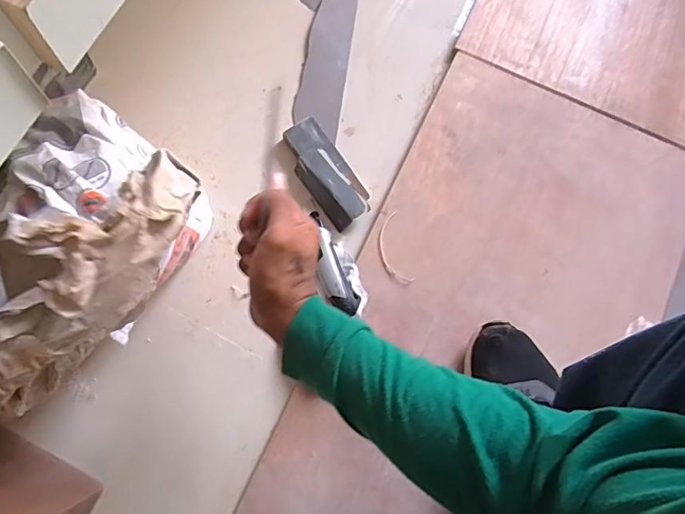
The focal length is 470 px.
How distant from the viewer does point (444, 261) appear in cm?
67.3

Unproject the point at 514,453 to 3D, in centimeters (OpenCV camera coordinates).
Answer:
(11.2, 13.0, 32.8)

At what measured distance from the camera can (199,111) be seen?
70.5 cm

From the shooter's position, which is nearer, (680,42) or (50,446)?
(50,446)

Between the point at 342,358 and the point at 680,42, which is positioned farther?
the point at 680,42

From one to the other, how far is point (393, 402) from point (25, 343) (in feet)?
0.936

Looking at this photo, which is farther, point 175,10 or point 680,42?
point 680,42

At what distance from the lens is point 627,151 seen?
741 mm

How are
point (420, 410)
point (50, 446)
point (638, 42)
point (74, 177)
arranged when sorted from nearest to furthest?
1. point (420, 410)
2. point (74, 177)
3. point (50, 446)
4. point (638, 42)

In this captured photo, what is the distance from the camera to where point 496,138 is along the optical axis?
0.723m

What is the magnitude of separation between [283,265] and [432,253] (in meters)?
0.332

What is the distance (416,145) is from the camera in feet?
2.310

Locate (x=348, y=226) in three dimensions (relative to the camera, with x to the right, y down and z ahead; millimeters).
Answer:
(7, -43, 667)

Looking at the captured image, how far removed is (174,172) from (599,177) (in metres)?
0.613

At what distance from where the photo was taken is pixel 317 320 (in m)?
0.392

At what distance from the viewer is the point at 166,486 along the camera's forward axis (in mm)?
572

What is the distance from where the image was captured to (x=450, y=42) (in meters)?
0.765

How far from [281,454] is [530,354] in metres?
0.324

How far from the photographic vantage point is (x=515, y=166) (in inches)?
28.29

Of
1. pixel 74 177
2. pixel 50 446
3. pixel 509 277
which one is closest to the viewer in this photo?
pixel 74 177

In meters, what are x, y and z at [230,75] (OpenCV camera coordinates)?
(-0.177, -0.285, 0.727)

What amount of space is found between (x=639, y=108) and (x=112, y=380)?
2.845ft

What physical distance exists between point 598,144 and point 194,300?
0.629 meters
